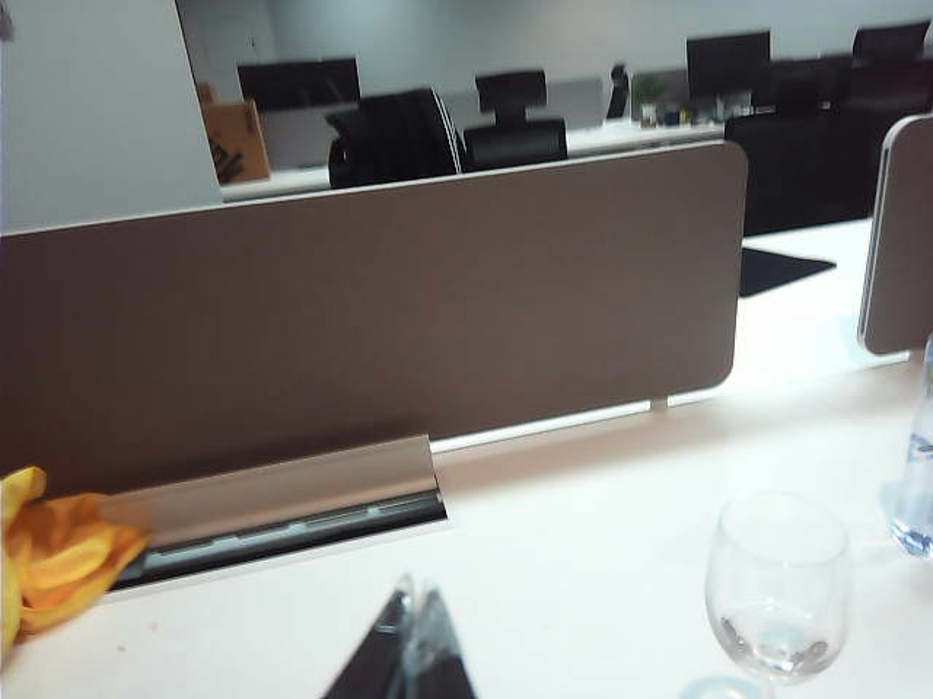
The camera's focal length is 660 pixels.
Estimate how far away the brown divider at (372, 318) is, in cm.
78.5
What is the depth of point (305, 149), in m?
3.335
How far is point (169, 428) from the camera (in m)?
0.736
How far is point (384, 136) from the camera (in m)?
1.807
